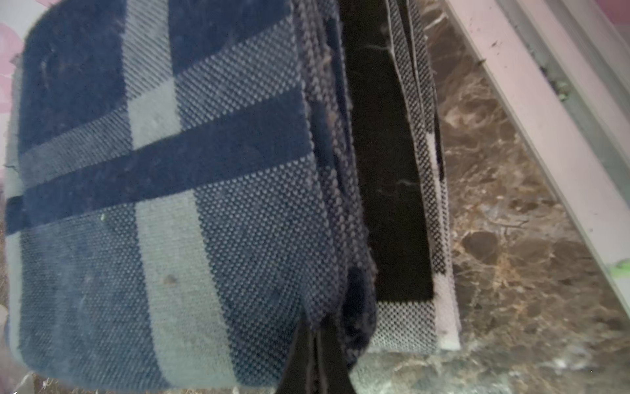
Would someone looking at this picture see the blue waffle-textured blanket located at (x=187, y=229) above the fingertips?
yes
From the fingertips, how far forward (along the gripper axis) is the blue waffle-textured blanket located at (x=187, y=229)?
approx. 1.1 centimeters
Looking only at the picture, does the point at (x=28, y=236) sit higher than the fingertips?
yes
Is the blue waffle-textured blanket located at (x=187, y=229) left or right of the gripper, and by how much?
left 5.1 centimeters
